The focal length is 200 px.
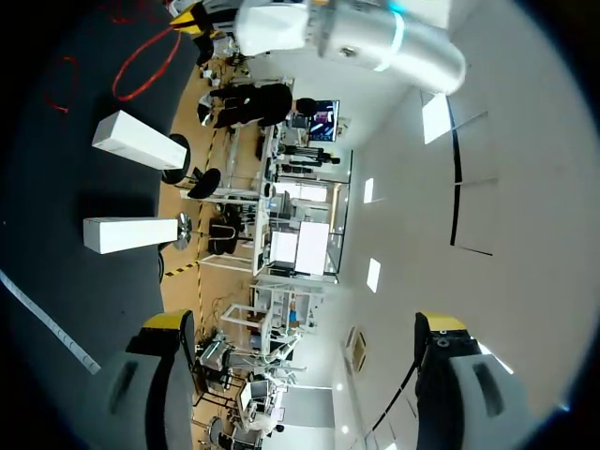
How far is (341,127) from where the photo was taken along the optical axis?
425.8 cm

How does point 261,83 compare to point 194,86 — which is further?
point 261,83

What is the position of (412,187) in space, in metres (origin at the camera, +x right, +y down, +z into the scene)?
(1.542, -0.601, 2.514)

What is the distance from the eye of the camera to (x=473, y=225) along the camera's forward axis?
4.053 ft

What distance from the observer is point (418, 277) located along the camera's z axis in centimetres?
209.8

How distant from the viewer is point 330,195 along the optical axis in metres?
5.55

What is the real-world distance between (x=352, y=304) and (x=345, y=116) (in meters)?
4.52

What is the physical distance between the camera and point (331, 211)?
553.1 centimetres

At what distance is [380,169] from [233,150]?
9.955ft

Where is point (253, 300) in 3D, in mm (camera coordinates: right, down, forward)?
(-1277, 1757, 4572)

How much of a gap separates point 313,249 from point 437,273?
145.4 cm

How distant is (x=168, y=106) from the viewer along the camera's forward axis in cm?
43.1

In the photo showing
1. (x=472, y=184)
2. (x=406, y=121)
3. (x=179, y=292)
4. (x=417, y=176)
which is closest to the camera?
(x=472, y=184)

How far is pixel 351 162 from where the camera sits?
222.77 inches

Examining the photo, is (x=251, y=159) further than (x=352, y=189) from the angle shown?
No

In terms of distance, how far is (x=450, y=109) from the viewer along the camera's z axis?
1420mm

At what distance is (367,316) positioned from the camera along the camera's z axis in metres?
3.61

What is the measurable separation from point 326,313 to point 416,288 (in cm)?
320.7

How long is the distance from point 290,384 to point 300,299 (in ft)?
7.49

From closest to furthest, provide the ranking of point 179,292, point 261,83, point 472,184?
point 472,184 < point 179,292 < point 261,83

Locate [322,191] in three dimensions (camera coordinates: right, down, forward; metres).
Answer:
(0.507, -1.077, 5.548)

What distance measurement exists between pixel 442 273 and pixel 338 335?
399.5cm
